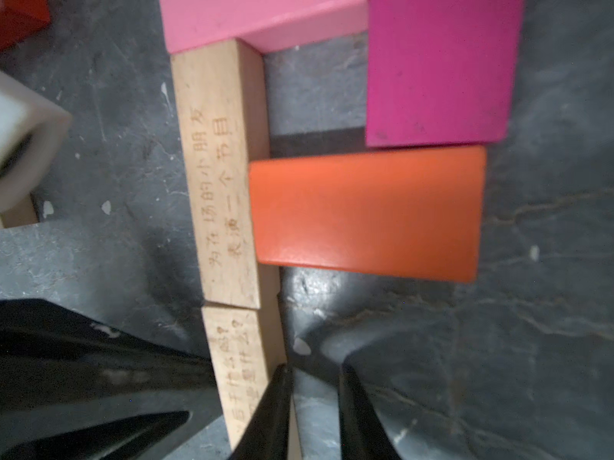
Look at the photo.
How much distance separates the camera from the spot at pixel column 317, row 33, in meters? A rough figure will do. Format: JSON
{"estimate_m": 0.07}
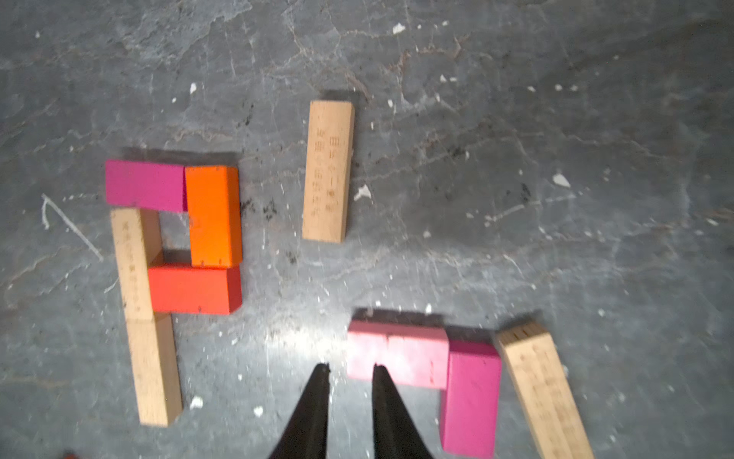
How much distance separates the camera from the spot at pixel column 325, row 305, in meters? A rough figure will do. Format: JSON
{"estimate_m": 0.17}
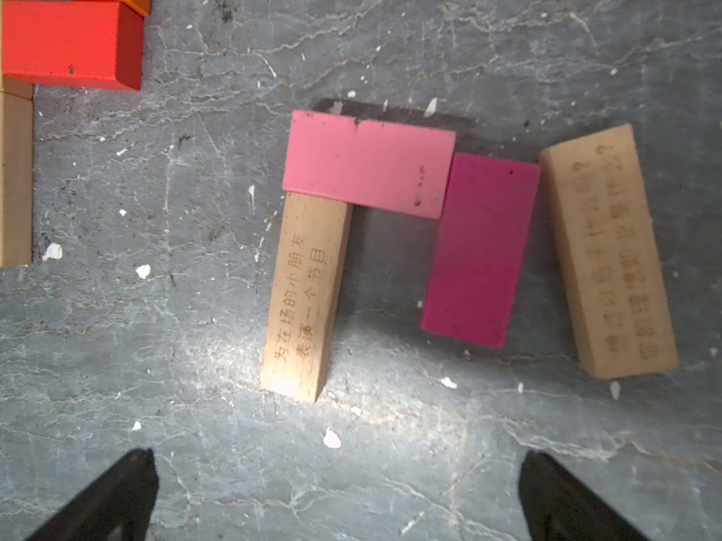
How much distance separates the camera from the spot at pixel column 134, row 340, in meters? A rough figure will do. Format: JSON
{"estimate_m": 0.18}
